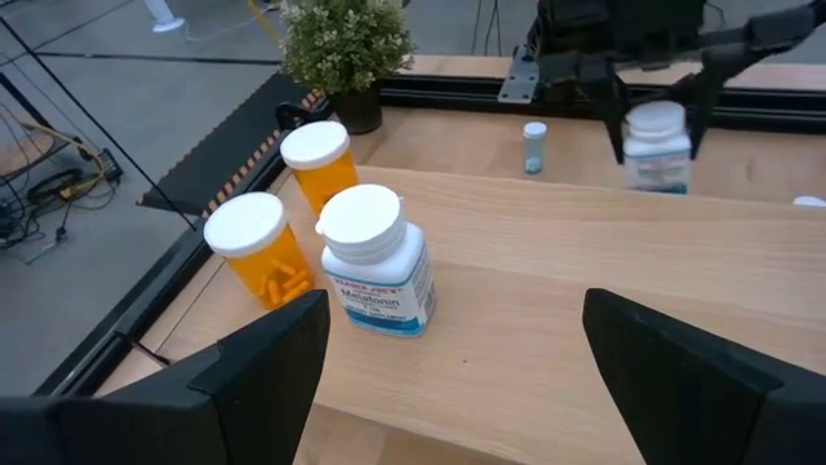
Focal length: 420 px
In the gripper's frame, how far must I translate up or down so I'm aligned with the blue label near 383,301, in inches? 2 in down
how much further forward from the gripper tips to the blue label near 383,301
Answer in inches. 4 in
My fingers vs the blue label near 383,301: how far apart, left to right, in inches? 1 in left
